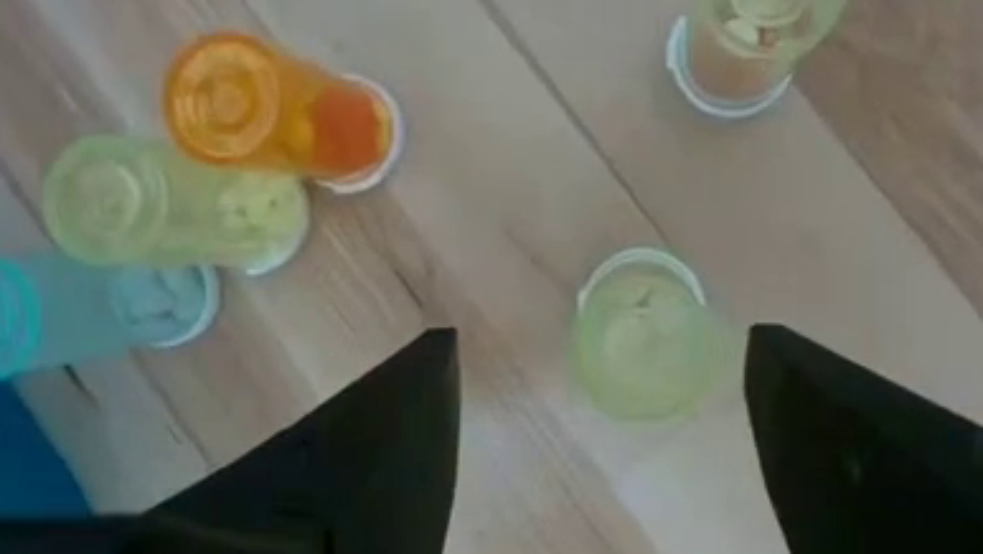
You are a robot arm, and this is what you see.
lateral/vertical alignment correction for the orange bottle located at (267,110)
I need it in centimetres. Left: 5 centimeters; up: 3 centimeters.
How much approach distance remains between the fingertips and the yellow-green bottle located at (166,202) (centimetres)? About 3 centimeters.
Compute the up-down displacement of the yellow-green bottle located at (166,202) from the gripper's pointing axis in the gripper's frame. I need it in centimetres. Up: 1 centimeter.
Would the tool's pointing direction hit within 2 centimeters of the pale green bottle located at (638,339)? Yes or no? Yes.
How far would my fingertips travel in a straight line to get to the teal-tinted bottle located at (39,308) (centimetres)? About 10 centimeters.
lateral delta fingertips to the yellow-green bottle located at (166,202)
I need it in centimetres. Left: 7 centimeters.
